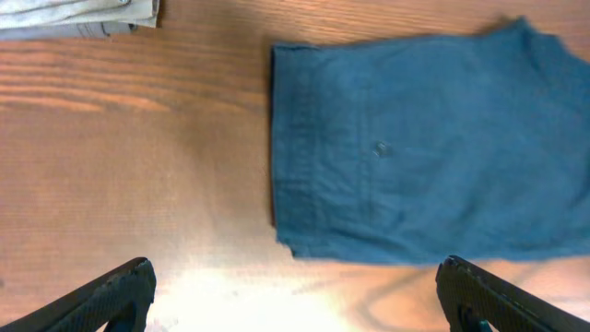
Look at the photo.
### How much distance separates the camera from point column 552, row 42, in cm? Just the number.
39.6

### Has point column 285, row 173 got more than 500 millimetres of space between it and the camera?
No.

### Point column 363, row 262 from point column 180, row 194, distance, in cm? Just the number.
19.8

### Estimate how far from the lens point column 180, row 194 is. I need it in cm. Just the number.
29.0

